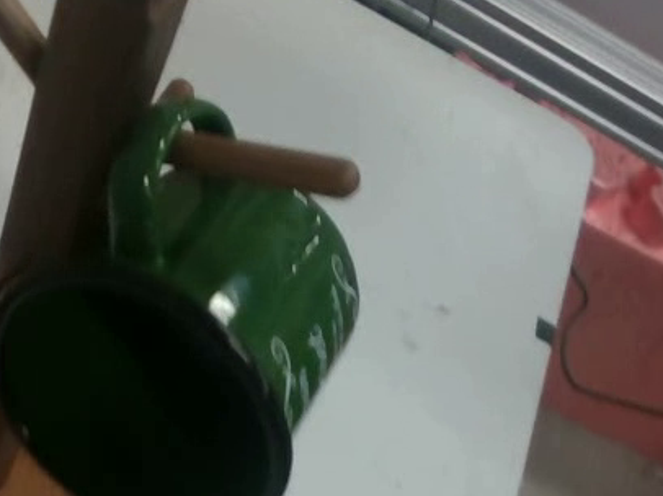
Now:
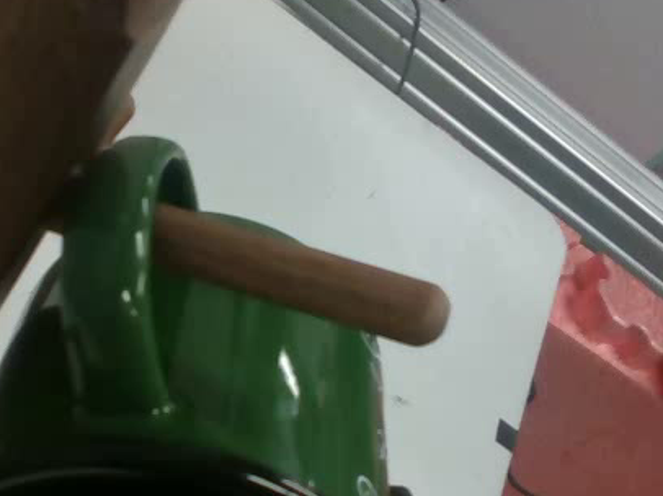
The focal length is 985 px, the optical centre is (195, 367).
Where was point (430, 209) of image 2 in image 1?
[460, 140]
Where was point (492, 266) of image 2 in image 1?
[522, 184]
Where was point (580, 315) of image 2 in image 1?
[637, 223]
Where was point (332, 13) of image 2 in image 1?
out of view
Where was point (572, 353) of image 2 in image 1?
[633, 260]
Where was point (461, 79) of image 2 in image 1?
[488, 13]
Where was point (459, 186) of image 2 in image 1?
[487, 115]
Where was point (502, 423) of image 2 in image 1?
[540, 320]
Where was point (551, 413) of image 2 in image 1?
[620, 321]
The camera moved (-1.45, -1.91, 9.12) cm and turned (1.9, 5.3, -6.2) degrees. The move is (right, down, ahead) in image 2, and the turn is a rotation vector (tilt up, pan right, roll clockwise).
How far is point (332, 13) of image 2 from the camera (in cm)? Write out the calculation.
Same point in image 1: out of view, so can't triangulate
Depth by eye ≈ 86.2 cm
